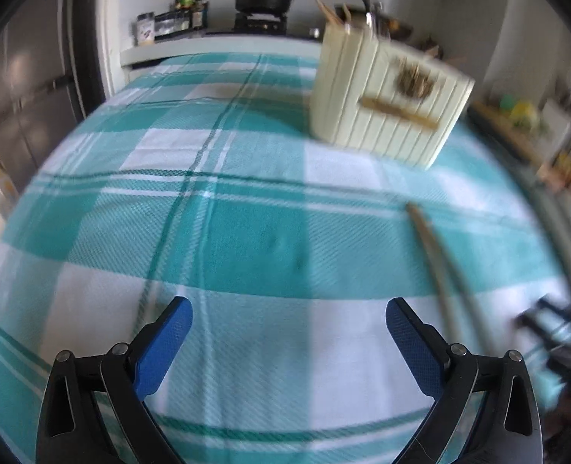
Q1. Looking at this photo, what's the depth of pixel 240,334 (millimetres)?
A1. 113 millimetres

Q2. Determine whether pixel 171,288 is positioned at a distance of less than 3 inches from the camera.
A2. No

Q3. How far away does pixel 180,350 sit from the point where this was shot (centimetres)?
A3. 10 centimetres

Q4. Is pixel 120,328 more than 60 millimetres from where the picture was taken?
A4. Yes

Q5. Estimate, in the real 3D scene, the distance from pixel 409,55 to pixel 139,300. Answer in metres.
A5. 0.28 metres

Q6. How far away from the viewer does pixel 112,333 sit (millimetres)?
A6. 97 millimetres

